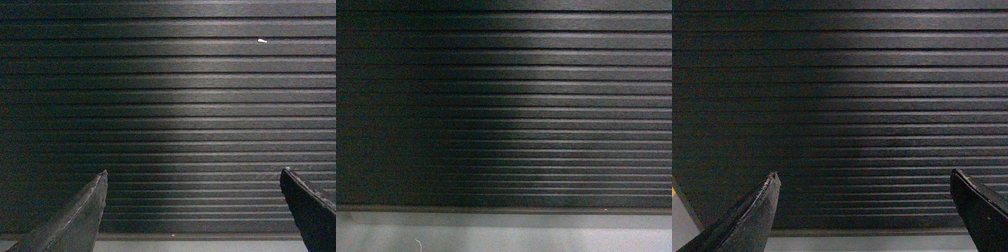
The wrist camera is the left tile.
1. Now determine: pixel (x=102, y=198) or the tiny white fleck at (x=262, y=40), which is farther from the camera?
the tiny white fleck at (x=262, y=40)
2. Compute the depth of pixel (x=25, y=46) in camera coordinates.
268 millimeters
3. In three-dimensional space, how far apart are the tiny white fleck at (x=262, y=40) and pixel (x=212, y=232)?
376 millimeters
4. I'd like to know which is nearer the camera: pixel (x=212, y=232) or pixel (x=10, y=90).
pixel (x=10, y=90)
